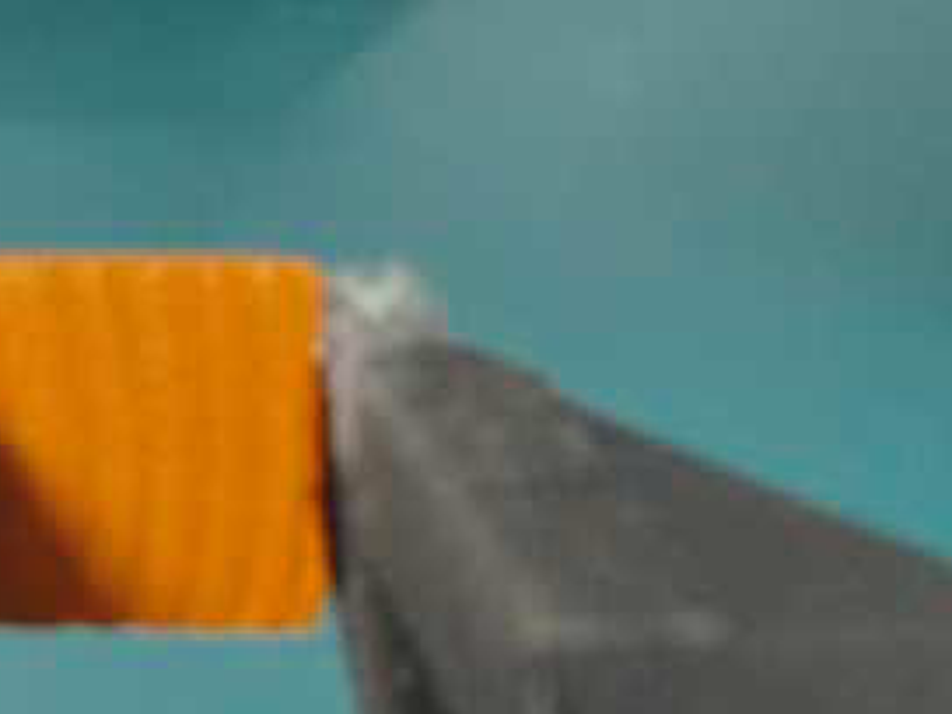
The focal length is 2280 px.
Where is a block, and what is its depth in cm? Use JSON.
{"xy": [138, 435], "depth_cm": 14.1}
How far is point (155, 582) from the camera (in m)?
0.144
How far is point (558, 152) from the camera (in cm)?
33.3
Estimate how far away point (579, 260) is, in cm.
32.5
